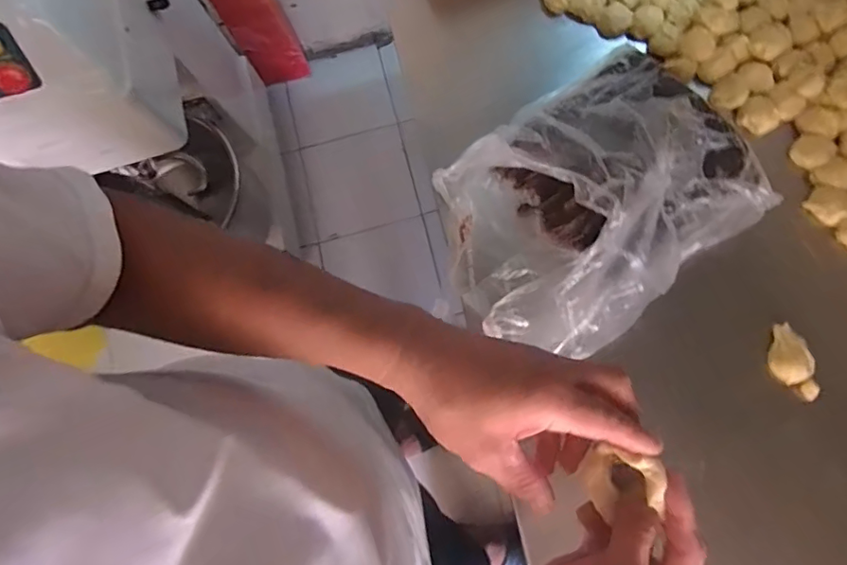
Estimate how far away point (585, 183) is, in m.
0.490
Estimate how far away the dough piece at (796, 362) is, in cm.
55.2
